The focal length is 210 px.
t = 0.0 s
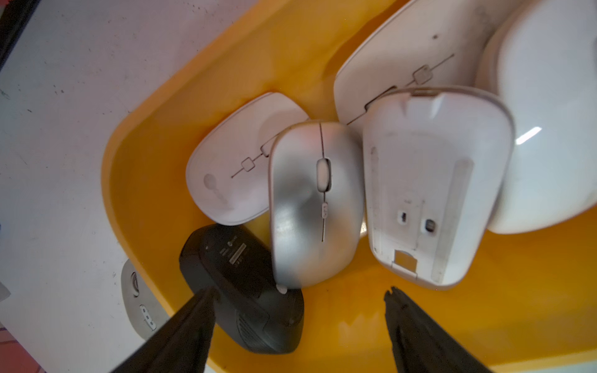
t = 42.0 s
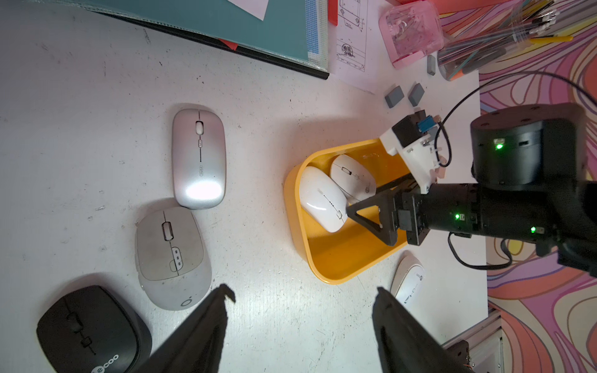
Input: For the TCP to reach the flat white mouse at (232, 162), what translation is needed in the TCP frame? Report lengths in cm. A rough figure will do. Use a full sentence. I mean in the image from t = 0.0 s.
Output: Reaching the flat white mouse at (232, 162) means the fingers travel 4 cm to the left, 4 cm up and 6 cm forward.
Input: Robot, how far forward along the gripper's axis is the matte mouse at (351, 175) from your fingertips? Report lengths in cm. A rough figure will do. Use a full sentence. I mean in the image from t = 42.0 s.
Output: For the fingertips to be even with the matte mouse at (351, 175), the arm must advance 25 cm.
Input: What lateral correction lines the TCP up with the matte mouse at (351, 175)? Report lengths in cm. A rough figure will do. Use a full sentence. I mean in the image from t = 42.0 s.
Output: The TCP must translate sideways to align with the matte mouse at (351, 175), by 9 cm to the right.
